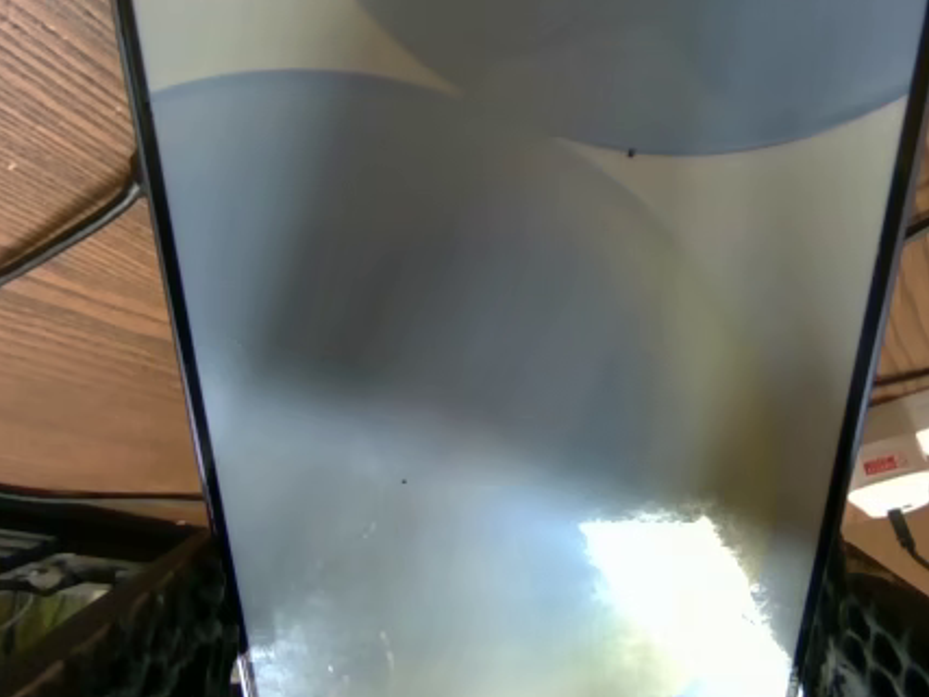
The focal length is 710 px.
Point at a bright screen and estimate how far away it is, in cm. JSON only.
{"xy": [523, 321], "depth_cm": 7.4}
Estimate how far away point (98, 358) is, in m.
0.267
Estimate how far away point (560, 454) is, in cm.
8.0
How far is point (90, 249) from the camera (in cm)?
21.5
